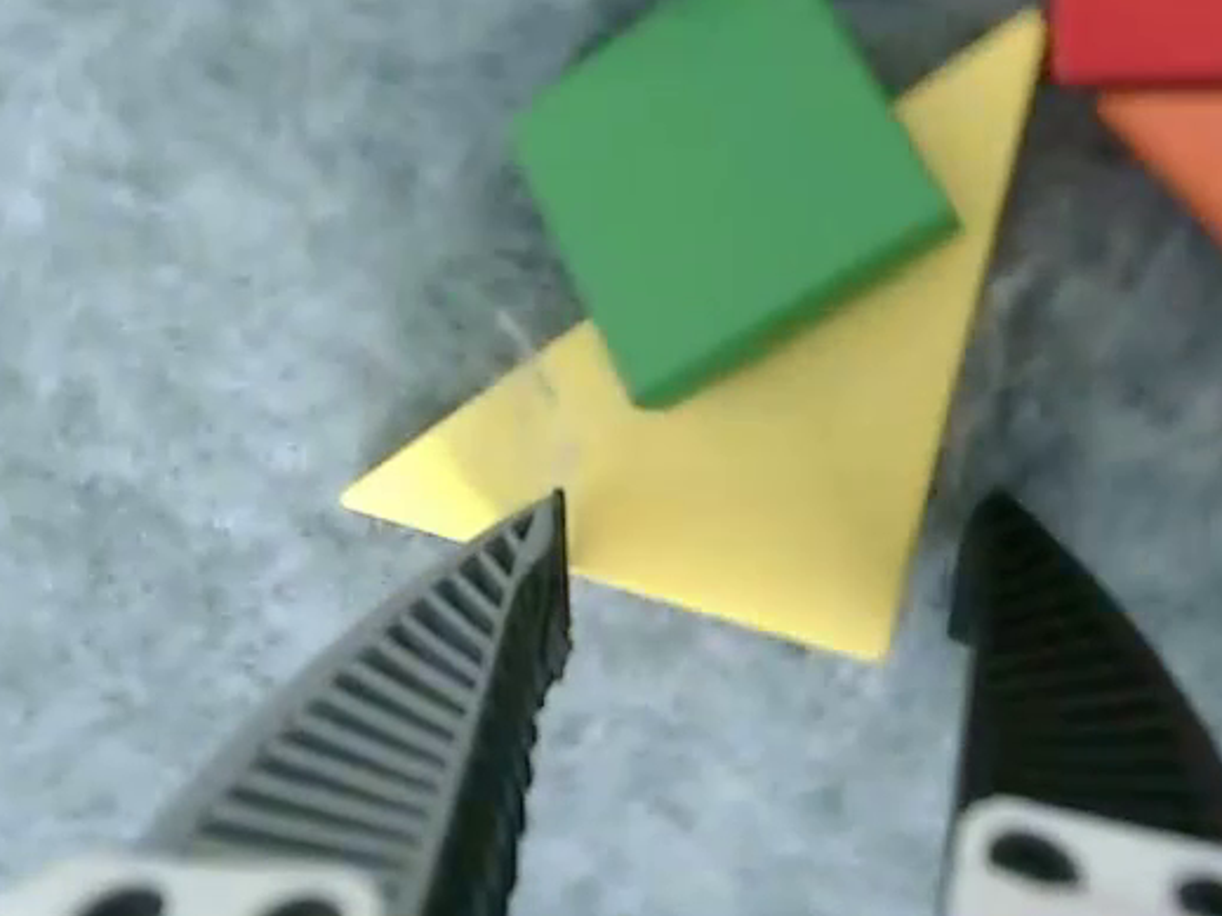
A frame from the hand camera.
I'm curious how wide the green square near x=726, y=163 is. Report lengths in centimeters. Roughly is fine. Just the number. 4
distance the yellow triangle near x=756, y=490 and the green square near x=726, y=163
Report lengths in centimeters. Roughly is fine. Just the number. 4
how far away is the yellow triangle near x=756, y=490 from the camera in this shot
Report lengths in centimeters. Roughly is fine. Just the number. 12
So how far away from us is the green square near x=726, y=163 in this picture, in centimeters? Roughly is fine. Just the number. 11
